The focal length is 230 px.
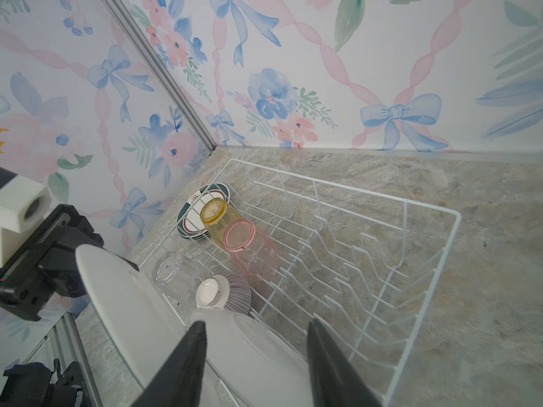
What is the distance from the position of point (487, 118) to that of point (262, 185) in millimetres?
461

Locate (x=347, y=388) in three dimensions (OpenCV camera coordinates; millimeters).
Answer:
(22, 50, 68)

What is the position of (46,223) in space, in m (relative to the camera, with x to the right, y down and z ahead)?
(-0.233, 0.019, 0.220)

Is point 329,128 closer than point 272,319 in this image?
No

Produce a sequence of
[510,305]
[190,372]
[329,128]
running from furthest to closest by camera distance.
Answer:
[329,128] → [510,305] → [190,372]

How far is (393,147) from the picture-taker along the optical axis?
541mm

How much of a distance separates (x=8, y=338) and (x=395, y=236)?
98.0 centimetres

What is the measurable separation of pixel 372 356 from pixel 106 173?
805mm

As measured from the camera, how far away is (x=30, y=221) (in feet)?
0.575

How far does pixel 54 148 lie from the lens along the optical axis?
582 millimetres

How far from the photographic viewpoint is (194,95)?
78.4cm

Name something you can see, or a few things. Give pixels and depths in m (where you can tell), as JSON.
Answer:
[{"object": "ribbed bowl", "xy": [226, 292], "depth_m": 0.391}, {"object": "dish rack", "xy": [354, 246], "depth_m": 0.418}, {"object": "clear tumbler", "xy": [174, 272]}, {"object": "yellow tumbler", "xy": [216, 214], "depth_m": 0.459}, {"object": "pink tumbler", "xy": [250, 246], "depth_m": 0.385}]

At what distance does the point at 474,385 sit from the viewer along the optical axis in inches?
10.60

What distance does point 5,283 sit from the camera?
180 mm

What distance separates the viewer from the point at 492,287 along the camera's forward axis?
1.036ft

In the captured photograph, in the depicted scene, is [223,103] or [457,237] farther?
[223,103]

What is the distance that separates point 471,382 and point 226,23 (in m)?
0.715

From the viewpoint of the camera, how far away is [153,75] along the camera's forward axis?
0.753 meters
